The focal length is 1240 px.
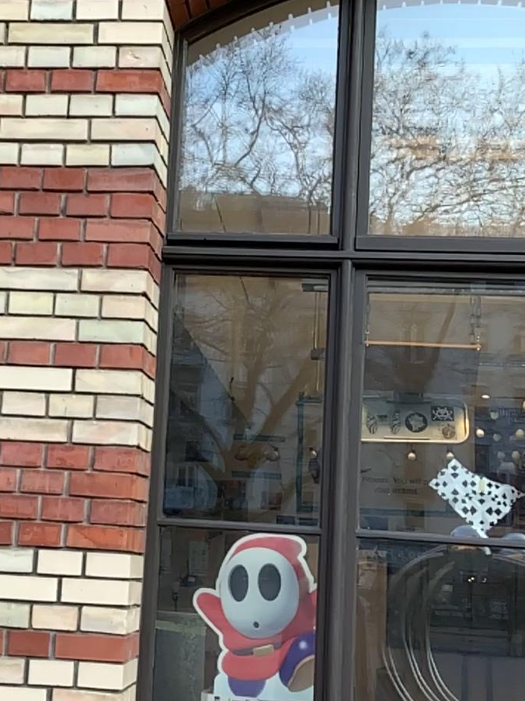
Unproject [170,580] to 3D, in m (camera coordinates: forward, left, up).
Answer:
(3.59, 0.27, -0.67)

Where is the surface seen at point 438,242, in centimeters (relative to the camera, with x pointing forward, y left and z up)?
(358, -50, 31)

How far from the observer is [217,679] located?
3574 mm

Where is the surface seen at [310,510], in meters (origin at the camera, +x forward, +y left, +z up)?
(3.51, -0.13, -0.45)

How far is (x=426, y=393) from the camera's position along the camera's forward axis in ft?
11.7

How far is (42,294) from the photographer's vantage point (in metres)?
3.35

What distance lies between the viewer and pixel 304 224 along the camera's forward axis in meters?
3.61

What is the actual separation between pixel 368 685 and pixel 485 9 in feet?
7.72

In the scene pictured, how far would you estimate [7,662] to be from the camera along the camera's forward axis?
3211 mm

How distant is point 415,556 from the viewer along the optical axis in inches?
138

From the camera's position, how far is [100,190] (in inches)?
133

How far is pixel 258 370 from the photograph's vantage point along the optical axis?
11.7 ft

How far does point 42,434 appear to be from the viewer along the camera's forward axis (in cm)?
330
